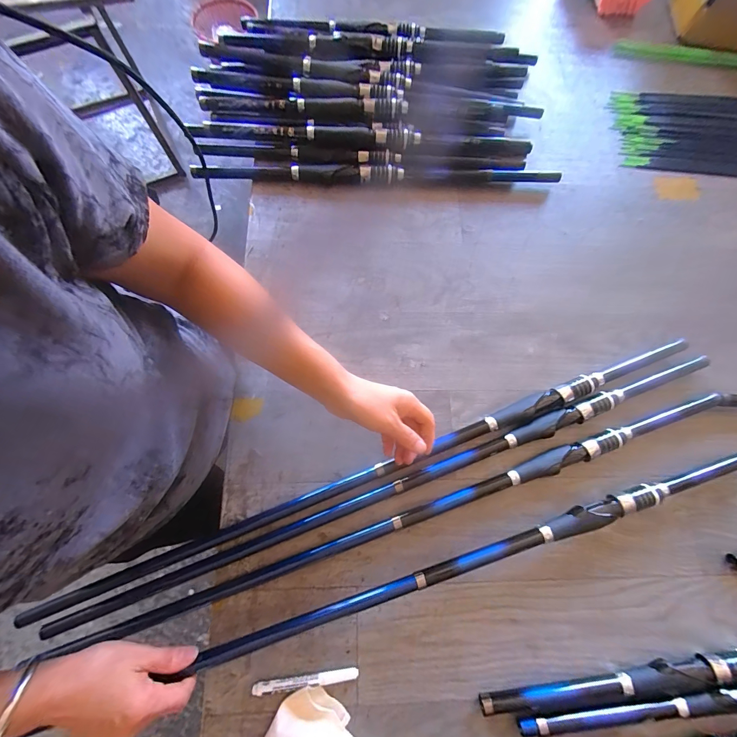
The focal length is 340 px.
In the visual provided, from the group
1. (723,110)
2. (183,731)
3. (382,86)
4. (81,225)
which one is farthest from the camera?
(183,731)

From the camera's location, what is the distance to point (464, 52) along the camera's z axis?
25.07 inches

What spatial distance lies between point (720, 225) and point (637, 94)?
318 mm

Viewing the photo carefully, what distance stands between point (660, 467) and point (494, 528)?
0.256 m

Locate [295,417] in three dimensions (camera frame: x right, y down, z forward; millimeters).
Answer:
(-104, 70, 477)

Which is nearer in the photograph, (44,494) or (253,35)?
(44,494)

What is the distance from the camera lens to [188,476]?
1.210 ft

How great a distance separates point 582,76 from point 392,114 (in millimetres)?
448

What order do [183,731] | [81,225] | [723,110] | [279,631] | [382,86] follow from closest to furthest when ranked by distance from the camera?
[81,225], [279,631], [382,86], [723,110], [183,731]

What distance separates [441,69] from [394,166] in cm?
22.9

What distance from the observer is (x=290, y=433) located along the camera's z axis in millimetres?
472

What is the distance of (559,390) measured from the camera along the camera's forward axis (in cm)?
48.1

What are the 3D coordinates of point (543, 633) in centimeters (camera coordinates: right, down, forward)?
(22.2, 33.5, 42.6)

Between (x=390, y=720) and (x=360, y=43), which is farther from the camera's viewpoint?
(x=360, y=43)

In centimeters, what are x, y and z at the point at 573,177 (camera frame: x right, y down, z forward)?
(36.9, -34.5, 60.6)

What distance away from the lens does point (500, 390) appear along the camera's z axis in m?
0.501

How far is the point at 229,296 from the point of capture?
1.094ft

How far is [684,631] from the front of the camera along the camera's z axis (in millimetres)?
430

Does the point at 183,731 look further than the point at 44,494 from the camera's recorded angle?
Yes

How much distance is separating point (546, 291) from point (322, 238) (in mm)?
375

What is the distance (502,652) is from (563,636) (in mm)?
82

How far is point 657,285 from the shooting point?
559 mm

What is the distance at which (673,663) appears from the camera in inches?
16.17
